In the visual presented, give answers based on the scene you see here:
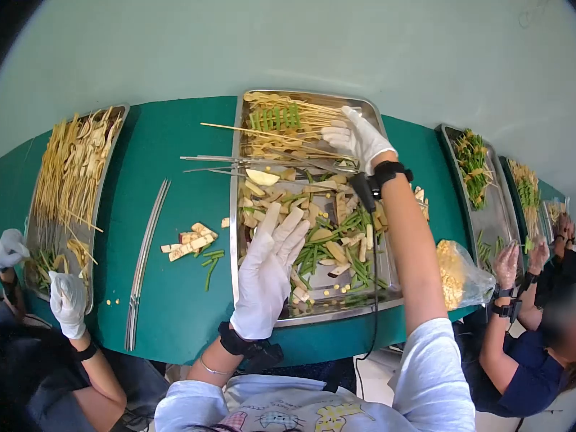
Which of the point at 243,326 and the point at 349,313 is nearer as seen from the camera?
the point at 243,326

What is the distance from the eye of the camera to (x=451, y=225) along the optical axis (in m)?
0.49

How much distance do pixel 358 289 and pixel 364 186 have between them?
0.20m

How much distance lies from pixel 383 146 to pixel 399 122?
37.1cm

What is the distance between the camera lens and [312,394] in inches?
10.63

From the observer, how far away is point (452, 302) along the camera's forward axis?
389 mm

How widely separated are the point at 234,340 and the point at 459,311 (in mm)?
547

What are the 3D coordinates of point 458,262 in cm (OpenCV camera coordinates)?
(41.2, 11.4, 41.4)

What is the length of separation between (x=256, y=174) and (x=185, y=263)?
8.13 inches

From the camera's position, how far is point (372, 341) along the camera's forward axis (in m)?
0.35

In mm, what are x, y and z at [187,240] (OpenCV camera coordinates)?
(-180, 43, 366)

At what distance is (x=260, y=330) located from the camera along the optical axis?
0.27 metres

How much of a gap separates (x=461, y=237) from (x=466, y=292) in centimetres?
15.7

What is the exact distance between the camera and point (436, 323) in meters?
0.19

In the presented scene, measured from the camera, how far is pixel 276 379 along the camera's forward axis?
396 millimetres

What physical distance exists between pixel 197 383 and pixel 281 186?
1.294ft

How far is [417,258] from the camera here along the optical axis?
25.4 cm

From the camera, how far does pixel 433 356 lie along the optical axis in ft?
0.55

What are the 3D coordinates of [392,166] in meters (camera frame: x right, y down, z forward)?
(0.165, -0.079, 0.319)
